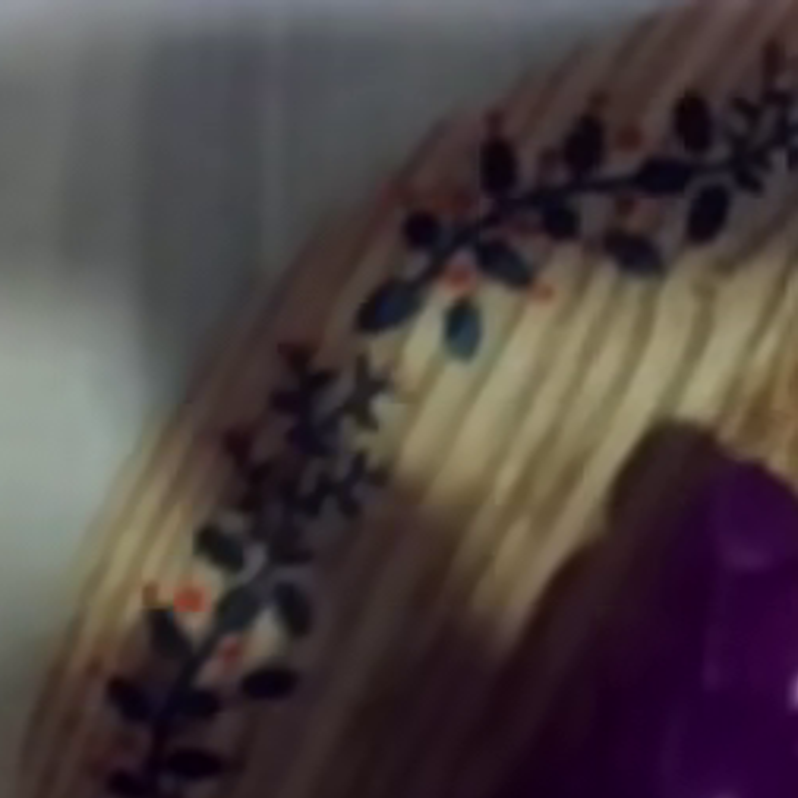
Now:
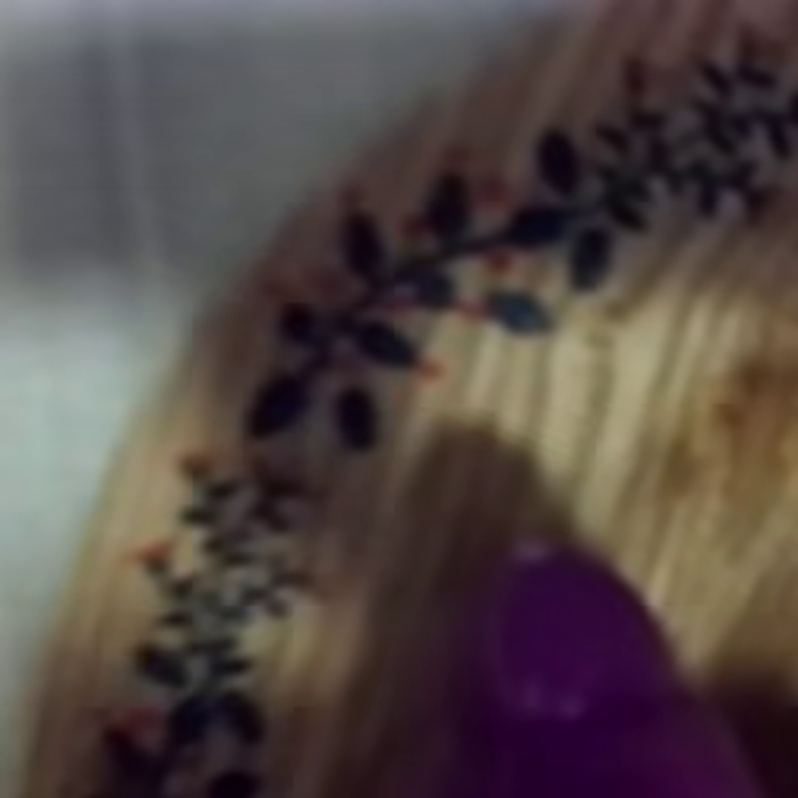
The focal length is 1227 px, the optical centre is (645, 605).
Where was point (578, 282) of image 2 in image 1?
[694, 233]
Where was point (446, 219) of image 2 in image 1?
[580, 156]
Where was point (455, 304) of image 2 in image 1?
[576, 235]
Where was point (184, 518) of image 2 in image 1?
[275, 403]
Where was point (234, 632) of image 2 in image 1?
[302, 523]
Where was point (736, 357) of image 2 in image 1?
out of view
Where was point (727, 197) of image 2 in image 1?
out of view
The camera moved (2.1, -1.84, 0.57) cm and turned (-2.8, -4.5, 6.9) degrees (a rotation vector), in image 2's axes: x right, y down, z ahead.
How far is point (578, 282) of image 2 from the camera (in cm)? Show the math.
In image 1: (694, 233)
Lens distortion: too large to triangulate
Depth by eye ~ 15.2 cm
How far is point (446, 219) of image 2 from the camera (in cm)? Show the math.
In image 1: (580, 156)
Lens distortion: too large to triangulate
Depth by eye ~ 15.0 cm
